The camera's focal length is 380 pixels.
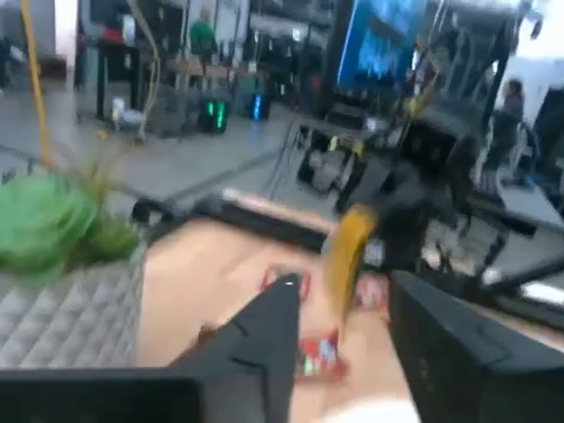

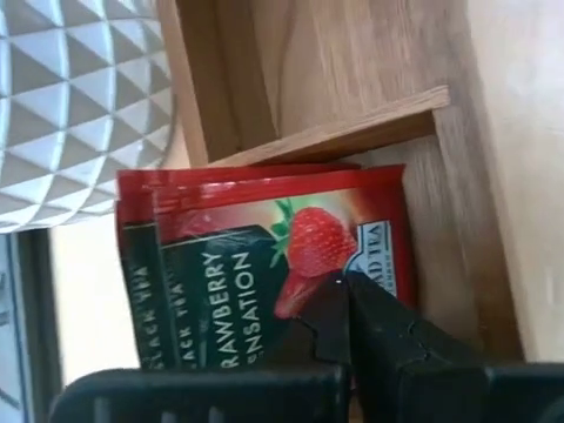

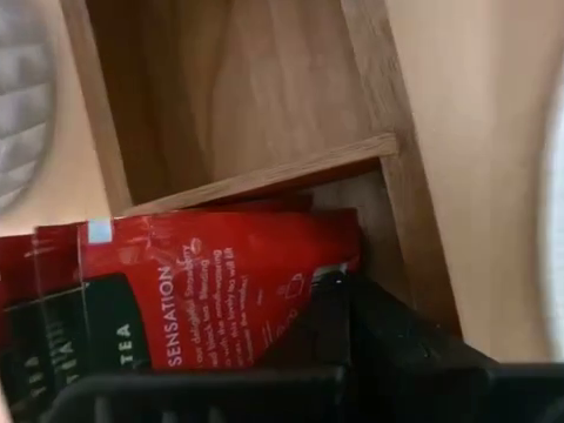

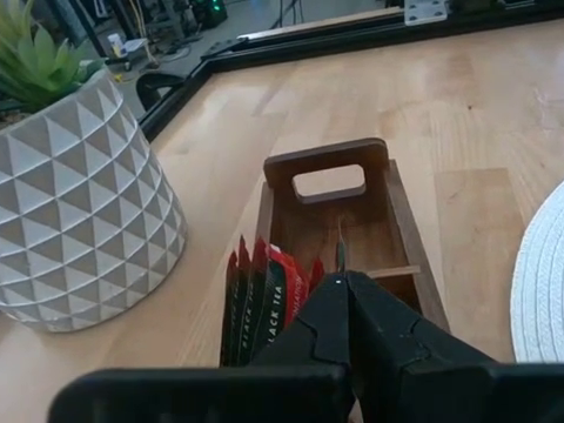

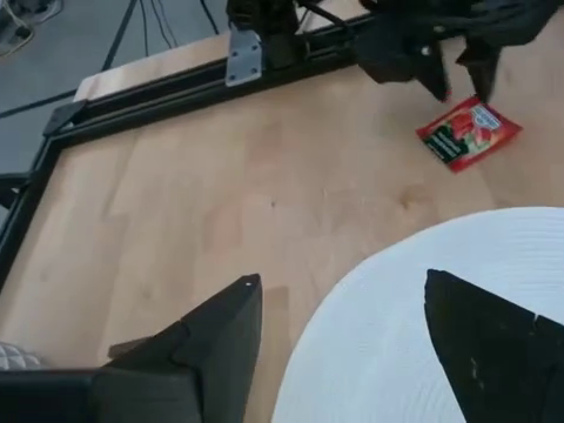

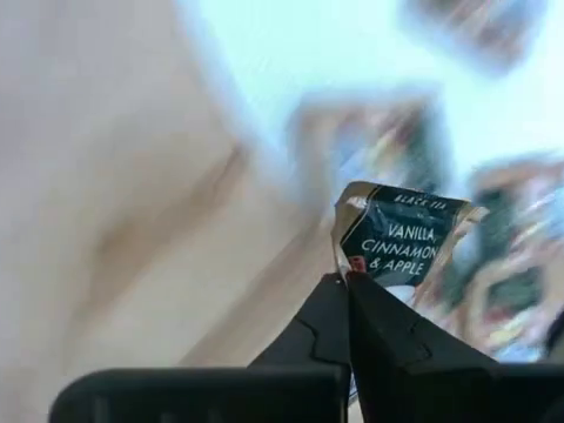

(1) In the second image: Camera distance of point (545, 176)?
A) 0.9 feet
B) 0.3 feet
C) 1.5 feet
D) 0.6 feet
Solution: B) 0.3 feet
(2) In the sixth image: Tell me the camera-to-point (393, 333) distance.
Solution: 0.2 feet
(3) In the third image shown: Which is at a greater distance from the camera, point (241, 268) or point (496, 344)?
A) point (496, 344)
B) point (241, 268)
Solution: A) point (496, 344)
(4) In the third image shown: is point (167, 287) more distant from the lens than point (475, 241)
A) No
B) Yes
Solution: A) No
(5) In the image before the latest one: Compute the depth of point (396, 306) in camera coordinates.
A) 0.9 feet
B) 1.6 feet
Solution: A) 0.9 feet
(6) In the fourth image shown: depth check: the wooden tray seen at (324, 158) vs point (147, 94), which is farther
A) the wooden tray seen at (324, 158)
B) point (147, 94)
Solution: B) point (147, 94)
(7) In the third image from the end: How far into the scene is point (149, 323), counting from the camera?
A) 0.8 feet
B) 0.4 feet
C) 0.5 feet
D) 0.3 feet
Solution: A) 0.8 feet
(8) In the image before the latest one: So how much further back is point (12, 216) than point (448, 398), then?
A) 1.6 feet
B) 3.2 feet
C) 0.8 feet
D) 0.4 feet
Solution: C) 0.8 feet
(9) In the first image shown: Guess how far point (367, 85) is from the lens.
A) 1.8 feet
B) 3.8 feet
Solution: B) 3.8 feet
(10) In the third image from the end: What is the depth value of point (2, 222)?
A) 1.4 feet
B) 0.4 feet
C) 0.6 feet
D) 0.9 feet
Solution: C) 0.6 feet
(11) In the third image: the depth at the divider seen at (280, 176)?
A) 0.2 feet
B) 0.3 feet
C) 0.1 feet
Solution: B) 0.3 feet
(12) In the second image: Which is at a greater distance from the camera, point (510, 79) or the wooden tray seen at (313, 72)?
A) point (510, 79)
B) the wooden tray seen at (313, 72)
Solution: B) the wooden tray seen at (313, 72)
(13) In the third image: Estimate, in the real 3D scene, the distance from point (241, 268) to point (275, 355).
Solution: 0.1 feet
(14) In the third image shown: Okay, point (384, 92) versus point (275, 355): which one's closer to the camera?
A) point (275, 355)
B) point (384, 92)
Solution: A) point (275, 355)
